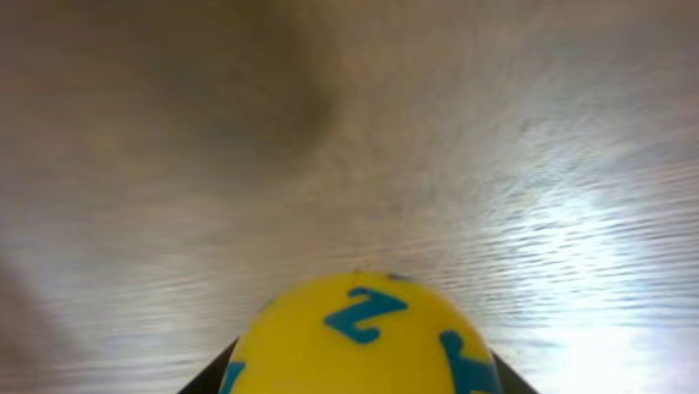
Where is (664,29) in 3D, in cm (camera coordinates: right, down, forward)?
(9.0, -4.8, 11.0)

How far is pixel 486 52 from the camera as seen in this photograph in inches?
4.61

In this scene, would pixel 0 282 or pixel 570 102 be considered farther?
pixel 0 282

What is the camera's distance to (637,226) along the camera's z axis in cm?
14.2

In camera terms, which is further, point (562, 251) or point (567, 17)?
point (562, 251)

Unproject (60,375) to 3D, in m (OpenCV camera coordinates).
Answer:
(-0.157, 0.096, 0.217)

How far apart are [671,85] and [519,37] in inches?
1.96

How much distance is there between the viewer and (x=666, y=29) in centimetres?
11.0

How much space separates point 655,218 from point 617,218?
13 mm

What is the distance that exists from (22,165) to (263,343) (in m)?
0.14

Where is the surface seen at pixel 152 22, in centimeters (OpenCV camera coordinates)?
(-6.0, -5.3, 12.1)

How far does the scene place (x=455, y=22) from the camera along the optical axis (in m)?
0.11

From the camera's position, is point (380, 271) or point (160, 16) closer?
point (160, 16)

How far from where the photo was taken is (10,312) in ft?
0.64

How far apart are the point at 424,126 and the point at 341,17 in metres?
0.04

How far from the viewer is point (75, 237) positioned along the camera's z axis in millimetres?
167

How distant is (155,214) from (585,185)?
0.527ft

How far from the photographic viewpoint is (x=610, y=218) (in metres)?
0.14

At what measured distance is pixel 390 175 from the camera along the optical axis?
0.460ft

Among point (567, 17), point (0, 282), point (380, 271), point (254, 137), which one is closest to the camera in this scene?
point (567, 17)

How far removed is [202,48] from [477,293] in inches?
5.40

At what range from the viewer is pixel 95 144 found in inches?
5.68

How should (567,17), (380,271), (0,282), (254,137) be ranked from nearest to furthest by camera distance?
1. (567,17)
2. (254,137)
3. (380,271)
4. (0,282)
